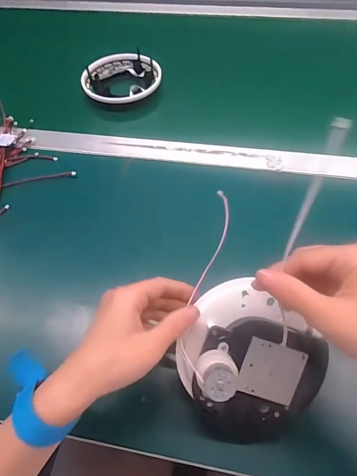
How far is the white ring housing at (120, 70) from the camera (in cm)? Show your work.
Edge pixels: (80, 83), (162, 73)
Physical span ≈ 14.1 cm
Apparent span = √((162 - 80)² + (83 - 73)²) = 83 px
Focal length ≈ 330 px
Depth = focal length · physical span / apparent span = 330 · 14.1 / 83 = 56.1 cm
